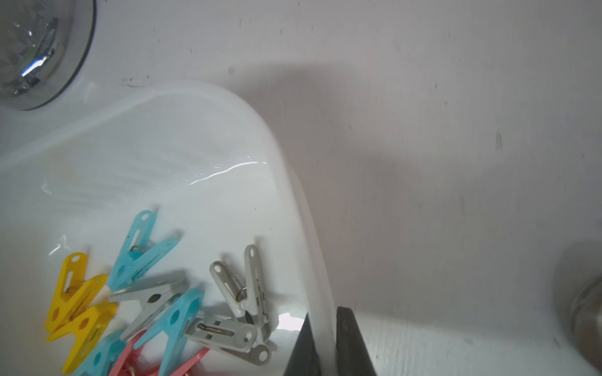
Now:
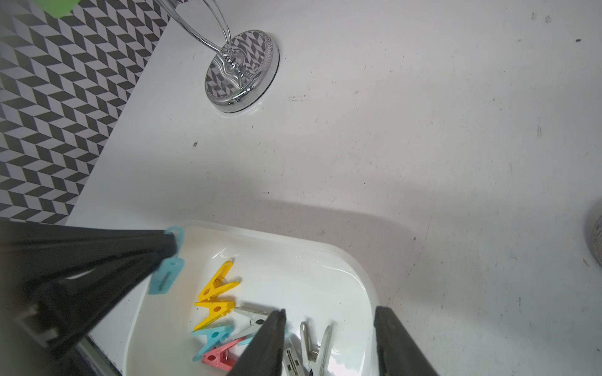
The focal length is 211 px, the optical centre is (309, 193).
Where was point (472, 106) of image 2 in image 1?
[408, 102]
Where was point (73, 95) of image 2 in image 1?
out of view
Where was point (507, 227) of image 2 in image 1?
[461, 297]
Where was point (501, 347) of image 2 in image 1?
out of view
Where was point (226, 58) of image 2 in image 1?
out of view
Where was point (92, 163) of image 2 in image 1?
out of view
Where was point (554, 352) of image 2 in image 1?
out of view
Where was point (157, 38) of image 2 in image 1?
out of view
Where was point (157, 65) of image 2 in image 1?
out of view
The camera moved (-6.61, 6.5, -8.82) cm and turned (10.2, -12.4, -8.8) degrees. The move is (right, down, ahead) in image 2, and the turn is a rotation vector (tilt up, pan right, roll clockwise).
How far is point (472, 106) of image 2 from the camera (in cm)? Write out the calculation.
Match in image 1: (408, 102)
Lens distortion: small, but non-square pixels can throw off triangulation
Estimated depth ≈ 21.8 cm
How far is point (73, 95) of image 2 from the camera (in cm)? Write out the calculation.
Match in image 1: out of view, so can't triangulate
Estimated depth ≈ 47.4 cm
